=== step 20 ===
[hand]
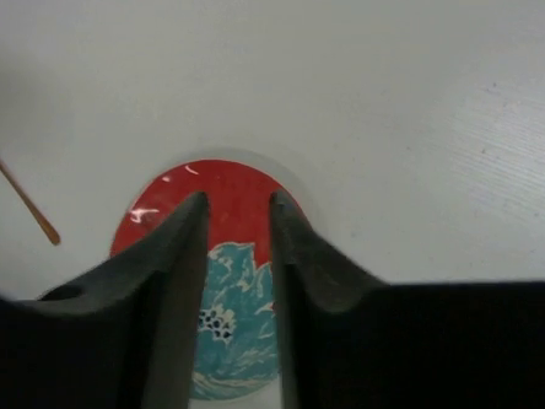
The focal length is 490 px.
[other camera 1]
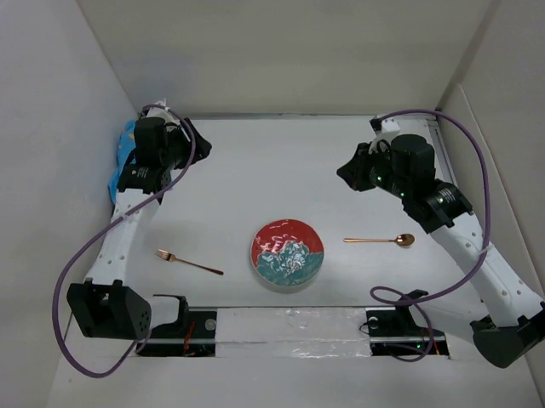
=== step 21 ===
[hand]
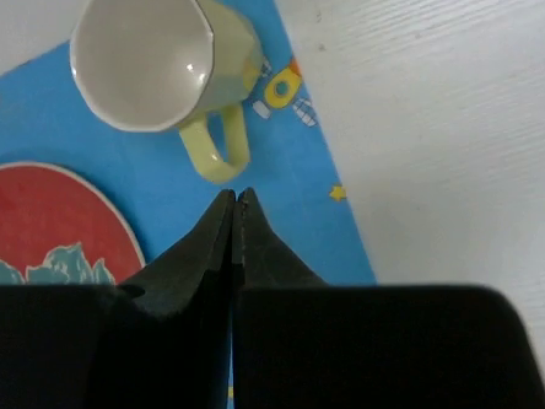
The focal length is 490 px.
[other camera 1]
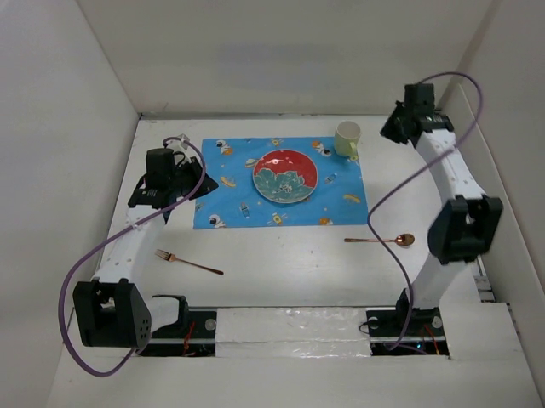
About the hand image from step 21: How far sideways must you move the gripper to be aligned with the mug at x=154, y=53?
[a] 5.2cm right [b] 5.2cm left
b
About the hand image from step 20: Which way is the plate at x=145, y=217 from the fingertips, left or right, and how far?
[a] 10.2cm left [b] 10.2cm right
a
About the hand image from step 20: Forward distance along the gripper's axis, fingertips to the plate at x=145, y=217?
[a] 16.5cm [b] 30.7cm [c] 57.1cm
a
